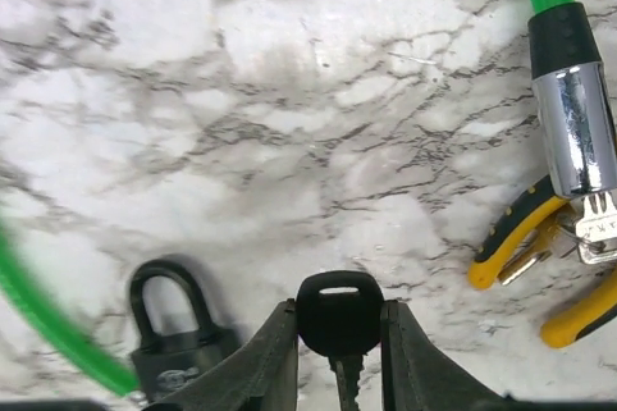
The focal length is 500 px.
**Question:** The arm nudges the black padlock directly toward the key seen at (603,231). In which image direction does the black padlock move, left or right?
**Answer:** right

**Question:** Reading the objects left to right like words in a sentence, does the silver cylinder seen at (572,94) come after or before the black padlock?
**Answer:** after

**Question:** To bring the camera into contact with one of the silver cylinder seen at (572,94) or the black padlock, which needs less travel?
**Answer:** the silver cylinder

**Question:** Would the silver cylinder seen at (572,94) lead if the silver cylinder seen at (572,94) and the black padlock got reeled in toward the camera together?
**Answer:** yes

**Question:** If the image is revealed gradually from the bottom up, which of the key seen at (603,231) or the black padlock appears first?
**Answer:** the black padlock

